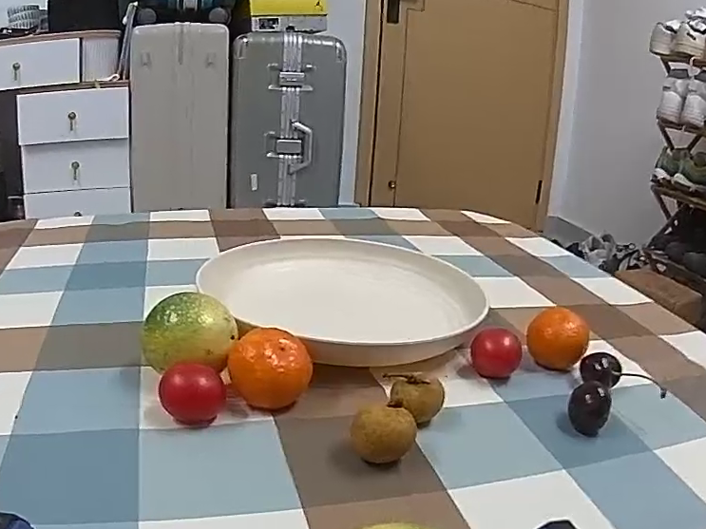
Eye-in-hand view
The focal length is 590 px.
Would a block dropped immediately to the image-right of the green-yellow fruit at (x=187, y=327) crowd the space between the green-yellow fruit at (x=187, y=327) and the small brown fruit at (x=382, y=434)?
yes

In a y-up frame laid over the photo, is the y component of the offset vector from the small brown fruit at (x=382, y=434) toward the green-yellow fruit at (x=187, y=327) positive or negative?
positive

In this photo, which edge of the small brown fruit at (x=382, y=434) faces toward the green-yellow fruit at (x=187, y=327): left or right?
left

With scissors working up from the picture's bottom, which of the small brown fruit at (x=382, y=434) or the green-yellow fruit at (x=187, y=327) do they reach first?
the small brown fruit

